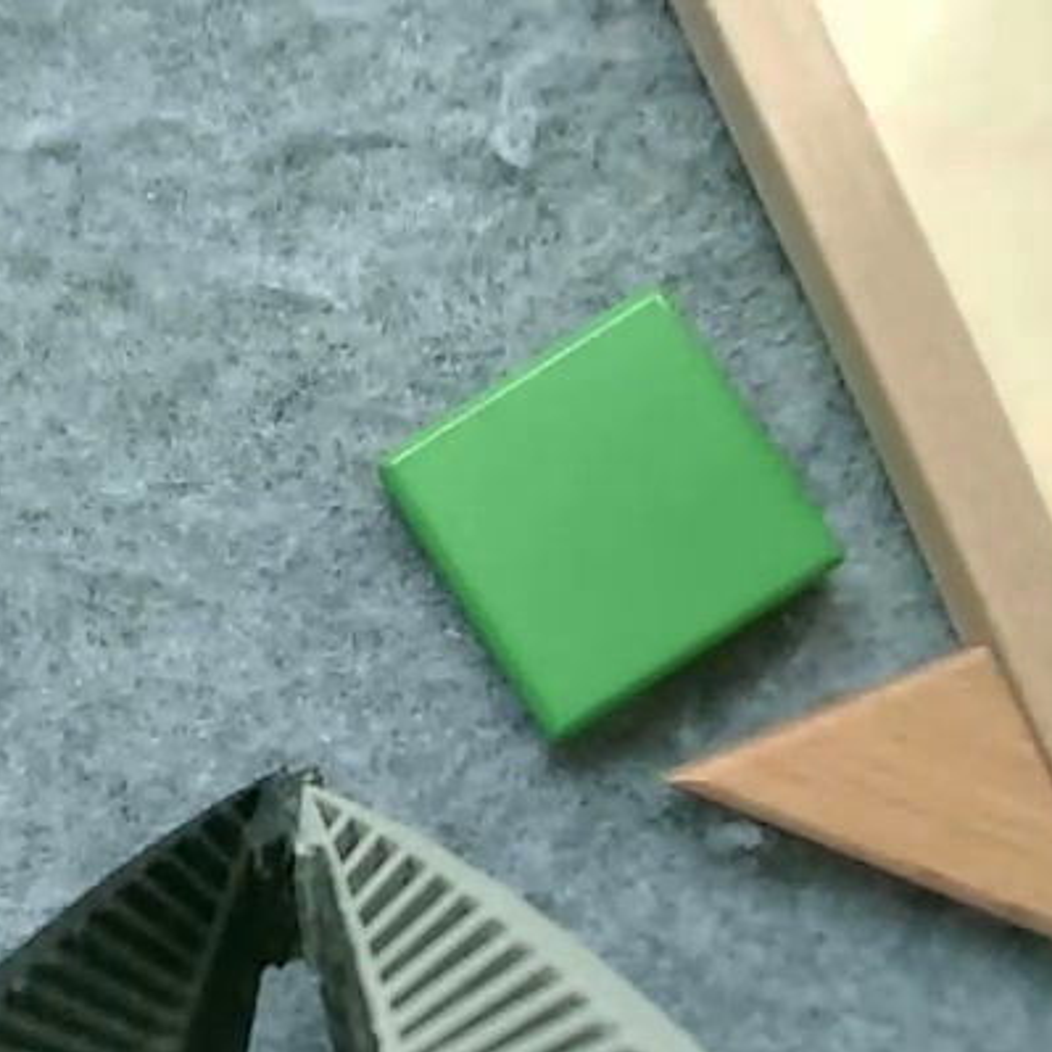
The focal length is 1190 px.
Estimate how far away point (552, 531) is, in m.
0.12
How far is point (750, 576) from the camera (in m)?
0.12
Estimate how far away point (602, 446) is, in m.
0.12
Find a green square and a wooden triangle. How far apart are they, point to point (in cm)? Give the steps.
Green square: at (610, 518), depth ≈ 12.2 cm
Wooden triangle: at (916, 792), depth ≈ 11.7 cm
Difference in the image plane ≈ 4.0 cm
Depth difference = 12.2 - 11.7 = 0.5 cm
Distance = sqrt(difference in the image plane^2 + depth difference^2) = sqrt(4.0^2 + 0.5^2) = 4.0 cm
